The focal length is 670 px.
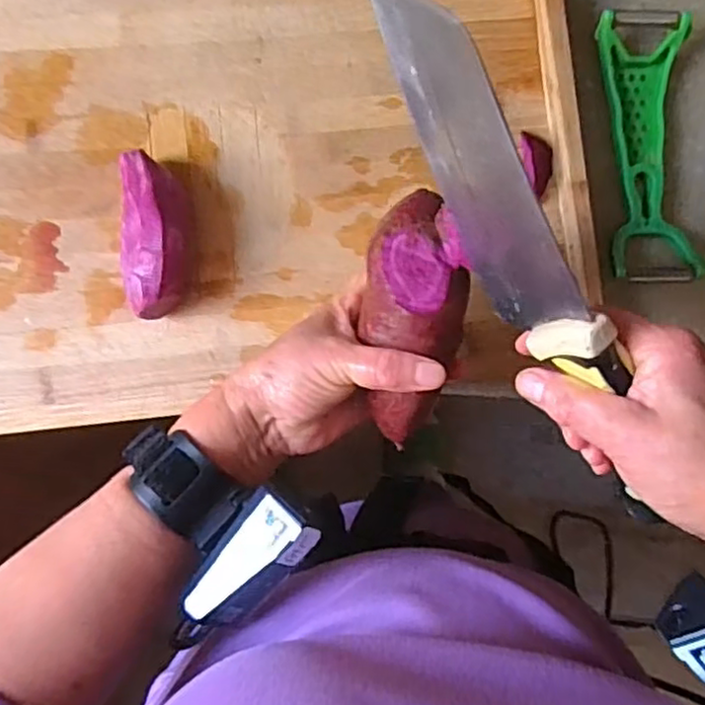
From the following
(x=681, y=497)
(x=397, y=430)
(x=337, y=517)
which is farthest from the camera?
(x=337, y=517)

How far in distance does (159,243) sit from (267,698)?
0.816 feet

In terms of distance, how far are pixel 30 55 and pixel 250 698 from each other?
0.40m

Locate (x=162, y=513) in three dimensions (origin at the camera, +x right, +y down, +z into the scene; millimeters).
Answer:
(-89, 75, 324)

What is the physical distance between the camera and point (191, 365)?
1.386 feet

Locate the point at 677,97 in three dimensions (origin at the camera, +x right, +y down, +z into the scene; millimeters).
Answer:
(235, -185, 464)

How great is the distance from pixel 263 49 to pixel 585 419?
0.32 meters

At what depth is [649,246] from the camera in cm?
44.7

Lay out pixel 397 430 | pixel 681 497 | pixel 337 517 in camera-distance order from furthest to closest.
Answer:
pixel 337 517, pixel 397 430, pixel 681 497

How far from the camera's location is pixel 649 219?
44.6cm

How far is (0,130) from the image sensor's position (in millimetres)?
418

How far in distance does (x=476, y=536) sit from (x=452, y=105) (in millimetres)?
284

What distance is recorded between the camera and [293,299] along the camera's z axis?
430 millimetres

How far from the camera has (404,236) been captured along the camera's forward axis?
32.2 centimetres

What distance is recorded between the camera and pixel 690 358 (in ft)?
0.86

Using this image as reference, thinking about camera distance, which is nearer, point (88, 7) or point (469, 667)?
point (469, 667)

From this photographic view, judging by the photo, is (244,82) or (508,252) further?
(244,82)

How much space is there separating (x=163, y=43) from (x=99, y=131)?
7.2cm

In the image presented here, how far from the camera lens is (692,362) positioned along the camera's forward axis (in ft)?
0.86

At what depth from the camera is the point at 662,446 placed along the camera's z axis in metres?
0.26

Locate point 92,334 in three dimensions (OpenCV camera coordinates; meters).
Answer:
(-0.161, -0.012, 0.421)

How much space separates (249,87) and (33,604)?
320 millimetres

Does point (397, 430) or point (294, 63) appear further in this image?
point (294, 63)
